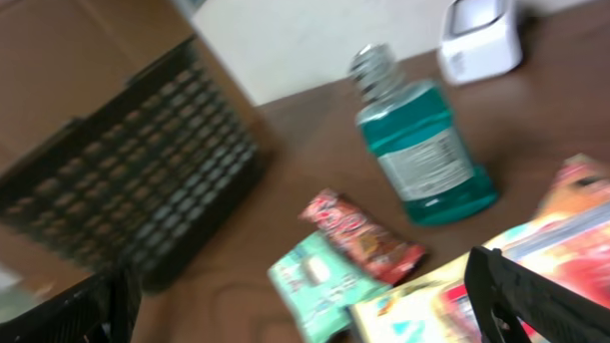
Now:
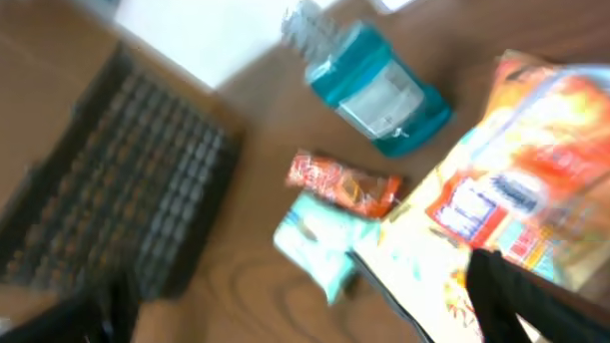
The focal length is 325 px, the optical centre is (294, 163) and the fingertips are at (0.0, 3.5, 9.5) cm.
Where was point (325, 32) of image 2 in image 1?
[394, 81]
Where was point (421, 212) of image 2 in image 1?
[441, 295]
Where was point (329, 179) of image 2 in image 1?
[348, 228]
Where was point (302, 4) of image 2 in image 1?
[378, 49]
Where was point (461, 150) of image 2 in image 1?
[504, 243]
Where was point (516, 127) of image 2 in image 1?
[578, 239]
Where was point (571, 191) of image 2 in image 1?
out of view
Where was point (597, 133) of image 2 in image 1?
out of view
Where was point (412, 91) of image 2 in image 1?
[463, 165]
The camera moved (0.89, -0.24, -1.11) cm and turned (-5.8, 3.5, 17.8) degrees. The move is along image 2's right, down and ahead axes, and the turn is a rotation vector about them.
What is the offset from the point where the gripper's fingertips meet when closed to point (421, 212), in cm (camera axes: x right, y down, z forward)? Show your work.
In image 1: (441, 295)
Lens distortion: small
Without the rotation = (441, 295) rotated by (5.8, -3.5, -17.8) degrees = (441, 211)
Parallax in x = 441 − 421 = 20 px
Pixels from centre = 441 − 294 = 147 px
Depth = (focal length × move right − pixels from centre × move ahead) ÷ parallax = (325 × 0.89 − 147 × (-1.11)) ÷ 20 = (289.25 − (-163.17)) ÷ 20 = 452.42 ÷ 20 = 22.6 cm
Right of the camera = (x − centre x) × depth ÷ focal length = (421 − 294) × 22.6 ÷ 325 = 8.8 cm
Down from the camera = (y − centre y) × depth ÷ focal length = (212 − 163) × 22.6 ÷ 325 = 3.4 cm
From the fingertips = (right, down, depth) − fingertips = (8.8, 3.4, 22.6) − (0.0, 3.5, 9.5) = (8.8, -0.1, 13.1) cm
If I closed now, would that point be between the fingertips? no
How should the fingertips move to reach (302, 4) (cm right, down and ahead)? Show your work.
In image 1: (378, 49)
Lens distortion: small
Without the rotation = (378, 49) rotated by (5.8, -3.5, -17.8) degrees = (316, -6)
Parallax in x = 316 − 302 = 14 px
Pixels from centre = 316 − 294 = 22 px
Depth = (focal length × move right − pixels from centre × move ahead) ÷ parallax = (325 × 0.89 − 22 × (-1.11)) ÷ 14 = (289.25 − (-24.42)) ÷ 14 = 313.67 ÷ 14 = 22.4 cm
Right of the camera = (x − centre x) × depth ÷ focal length = (302 − 294) × 22.4 ÷ 325 = 0.6 cm
Down from the camera = (y − centre y) × depth ÷ focal length = (4 − 163) × 22.4 ÷ 325 = -11.0 cm
From the fingertips = (right, down, depth) − fingertips = (0.6, -11.0, 22.4) − (0.0, 3.5, 9.5) = (0.6, -14.5, 12.9) cm
If I closed now, would that point be between the fingertips? no
